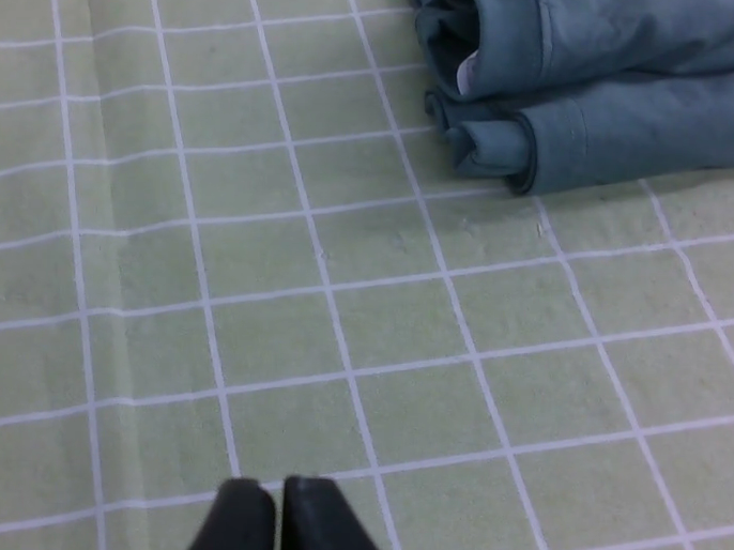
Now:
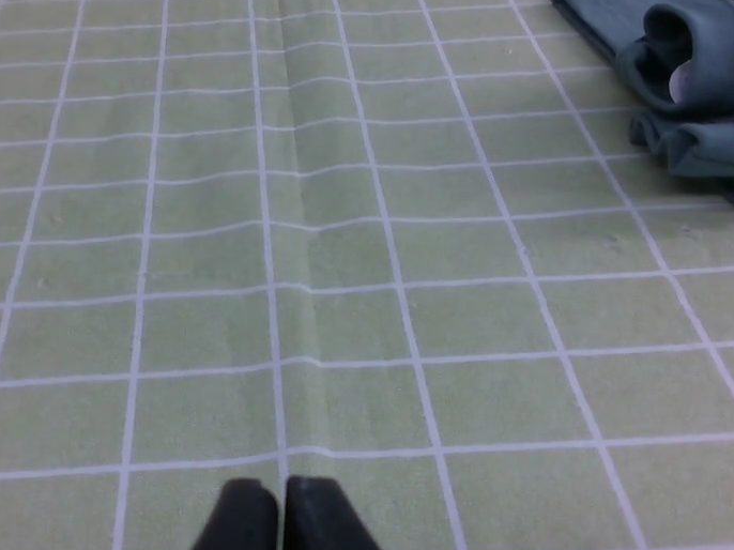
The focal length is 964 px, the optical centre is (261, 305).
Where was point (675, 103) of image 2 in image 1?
[462, 94]
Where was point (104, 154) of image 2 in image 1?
out of view
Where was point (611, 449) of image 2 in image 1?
[384, 477]
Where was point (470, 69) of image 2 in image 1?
[277, 10]
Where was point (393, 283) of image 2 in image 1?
[200, 300]
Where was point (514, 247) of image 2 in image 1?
[312, 250]
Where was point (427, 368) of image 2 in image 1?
[231, 399]
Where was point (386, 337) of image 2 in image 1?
[194, 365]
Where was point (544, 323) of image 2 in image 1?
[335, 341]
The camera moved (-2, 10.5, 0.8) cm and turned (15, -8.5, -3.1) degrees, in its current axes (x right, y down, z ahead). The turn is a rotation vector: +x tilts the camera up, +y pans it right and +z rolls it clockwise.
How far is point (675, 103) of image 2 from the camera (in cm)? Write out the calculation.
Match in image 1: (462, 94)
Lens distortion: small
Without the rotation = (462, 94) rotated by (-15, 8.5, 3.1) degrees = (616, 362)
Disparity in y = 362 - 103 = 259 px
Pixels from centre = 362 - 305 = 57 px
Depth = (focal length · move down - pixels from centre · move ahead) / disparity = (964 · 10.5 - 57 · 0.8) / 259 = (10122 - 45.6) / 259 = 10076.4 / 259 = 38.9 cm
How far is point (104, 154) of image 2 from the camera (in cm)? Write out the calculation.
Match in image 1: out of view, so can't triangulate
Depth by eye ≈ 44.3 cm
